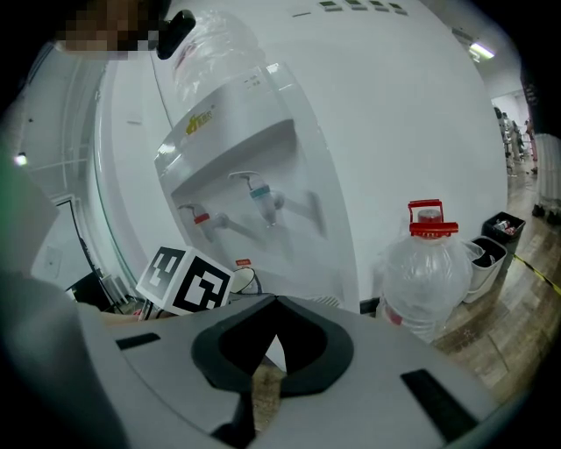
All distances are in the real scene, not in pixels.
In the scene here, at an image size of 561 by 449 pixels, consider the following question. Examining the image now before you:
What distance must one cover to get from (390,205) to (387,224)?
6.7 cm

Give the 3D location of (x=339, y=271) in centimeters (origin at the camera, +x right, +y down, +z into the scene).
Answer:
(10.1, 7.7, 21.0)

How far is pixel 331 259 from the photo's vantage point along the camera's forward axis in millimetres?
207

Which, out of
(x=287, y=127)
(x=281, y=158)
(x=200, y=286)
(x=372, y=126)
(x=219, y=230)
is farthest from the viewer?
(x=372, y=126)

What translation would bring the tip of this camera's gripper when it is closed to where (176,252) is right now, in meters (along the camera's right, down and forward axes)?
(-0.100, -0.027, 0.008)

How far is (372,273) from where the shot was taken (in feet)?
1.485

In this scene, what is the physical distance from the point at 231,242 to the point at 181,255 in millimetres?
136

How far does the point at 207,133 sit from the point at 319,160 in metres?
0.162

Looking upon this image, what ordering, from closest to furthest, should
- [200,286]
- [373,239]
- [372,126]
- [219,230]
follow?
[200,286]
[219,230]
[372,126]
[373,239]

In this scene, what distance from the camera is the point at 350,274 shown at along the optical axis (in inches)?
7.54

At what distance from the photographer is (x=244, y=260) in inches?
10.03

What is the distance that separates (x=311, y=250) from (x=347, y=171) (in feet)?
0.998

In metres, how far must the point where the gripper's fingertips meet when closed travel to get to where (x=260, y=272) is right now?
0.159

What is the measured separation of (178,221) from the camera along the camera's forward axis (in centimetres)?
22.0

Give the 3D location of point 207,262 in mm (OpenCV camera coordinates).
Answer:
(-77, 38, 127)

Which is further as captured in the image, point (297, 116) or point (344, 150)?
point (344, 150)

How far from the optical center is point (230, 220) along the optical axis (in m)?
0.230

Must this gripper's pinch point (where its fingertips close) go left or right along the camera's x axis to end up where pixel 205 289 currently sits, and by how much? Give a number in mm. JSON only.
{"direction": "left", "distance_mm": 69}

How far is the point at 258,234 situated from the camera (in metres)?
0.228

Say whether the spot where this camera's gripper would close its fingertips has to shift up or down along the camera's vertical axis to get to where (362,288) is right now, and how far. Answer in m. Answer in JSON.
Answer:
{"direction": "down", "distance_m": 0.209}

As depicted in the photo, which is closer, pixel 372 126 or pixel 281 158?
pixel 281 158

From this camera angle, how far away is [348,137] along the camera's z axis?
33.6cm

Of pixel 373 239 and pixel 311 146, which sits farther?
pixel 373 239

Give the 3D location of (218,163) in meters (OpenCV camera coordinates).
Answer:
(-0.094, -0.095, 0.179)

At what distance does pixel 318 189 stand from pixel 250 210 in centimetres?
11.5

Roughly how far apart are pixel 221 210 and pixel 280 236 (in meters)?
0.115

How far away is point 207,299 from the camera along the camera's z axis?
114 mm
